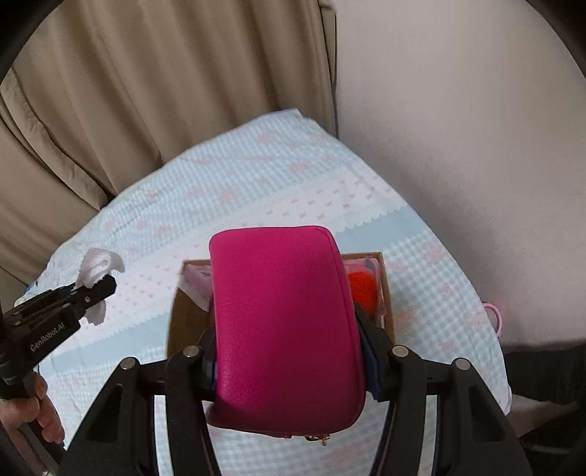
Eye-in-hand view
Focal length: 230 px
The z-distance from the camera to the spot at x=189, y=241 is 48.4cm.
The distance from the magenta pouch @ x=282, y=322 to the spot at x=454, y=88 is 49.5cm.
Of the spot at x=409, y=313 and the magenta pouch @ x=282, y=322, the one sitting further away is the spot at x=409, y=313.
